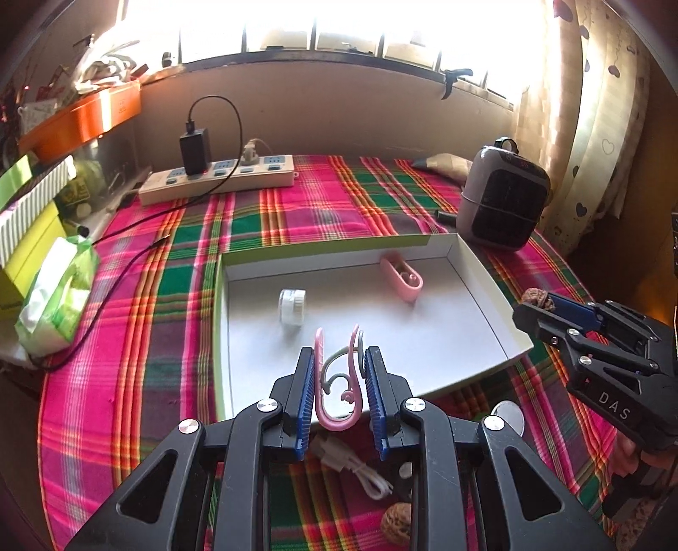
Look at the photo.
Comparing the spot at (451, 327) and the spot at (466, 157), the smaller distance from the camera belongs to the spot at (451, 327).
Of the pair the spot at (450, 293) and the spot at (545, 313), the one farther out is the spot at (450, 293).
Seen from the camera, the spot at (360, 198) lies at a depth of 35.9 centimeters.
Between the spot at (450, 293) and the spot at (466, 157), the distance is 52.3 centimeters.
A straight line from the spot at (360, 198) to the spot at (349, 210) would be 4.6 centimeters long.
